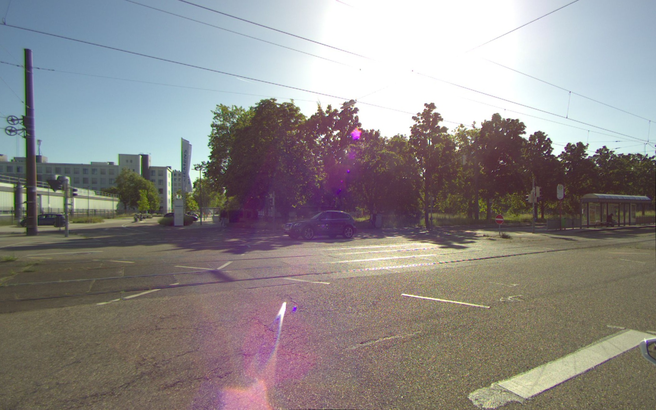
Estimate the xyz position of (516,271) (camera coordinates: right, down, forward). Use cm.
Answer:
(462, 152, 835)

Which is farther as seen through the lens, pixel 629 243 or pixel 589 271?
pixel 629 243

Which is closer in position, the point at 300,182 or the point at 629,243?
the point at 629,243

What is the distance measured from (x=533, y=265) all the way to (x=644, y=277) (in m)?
2.25

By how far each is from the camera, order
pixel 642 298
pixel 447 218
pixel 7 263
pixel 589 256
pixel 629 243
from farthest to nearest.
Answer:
pixel 447 218 > pixel 629 243 > pixel 589 256 > pixel 7 263 > pixel 642 298

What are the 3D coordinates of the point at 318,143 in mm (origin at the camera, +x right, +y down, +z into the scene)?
(-1169, -6059, 33041)

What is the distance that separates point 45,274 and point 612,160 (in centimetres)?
8083

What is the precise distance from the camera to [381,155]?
33802 millimetres

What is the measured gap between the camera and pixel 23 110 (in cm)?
2073

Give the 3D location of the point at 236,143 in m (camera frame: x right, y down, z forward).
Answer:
(-9.21, -6.02, 32.92)

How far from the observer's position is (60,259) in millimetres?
9028

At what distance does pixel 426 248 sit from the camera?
13.0 meters

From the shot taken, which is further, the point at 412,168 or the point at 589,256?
the point at 412,168

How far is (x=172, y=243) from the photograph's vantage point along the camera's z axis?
45.9ft

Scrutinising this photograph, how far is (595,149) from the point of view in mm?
64236

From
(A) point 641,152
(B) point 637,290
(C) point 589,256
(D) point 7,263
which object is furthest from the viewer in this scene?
(A) point 641,152

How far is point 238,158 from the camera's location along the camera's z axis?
109ft

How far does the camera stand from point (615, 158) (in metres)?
63.7

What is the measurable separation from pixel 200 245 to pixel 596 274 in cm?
1273

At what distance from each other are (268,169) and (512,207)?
4725cm

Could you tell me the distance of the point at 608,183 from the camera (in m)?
60.8

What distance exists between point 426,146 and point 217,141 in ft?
93.0

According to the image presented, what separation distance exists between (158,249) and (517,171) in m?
44.3
